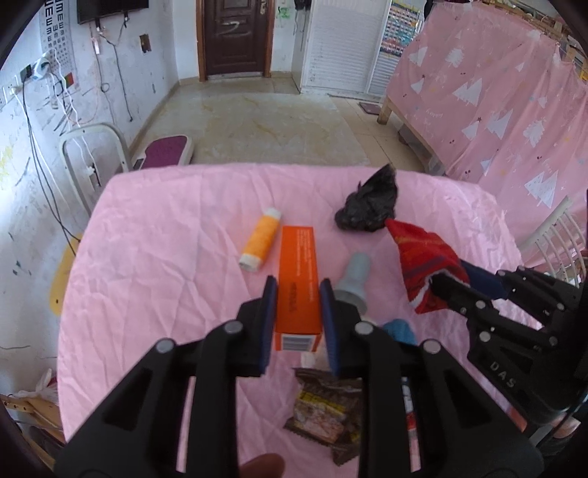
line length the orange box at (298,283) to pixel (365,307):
5.6 cm
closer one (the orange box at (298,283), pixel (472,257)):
the orange box at (298,283)
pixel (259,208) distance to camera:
21.1 cm
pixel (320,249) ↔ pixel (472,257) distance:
18.2 cm
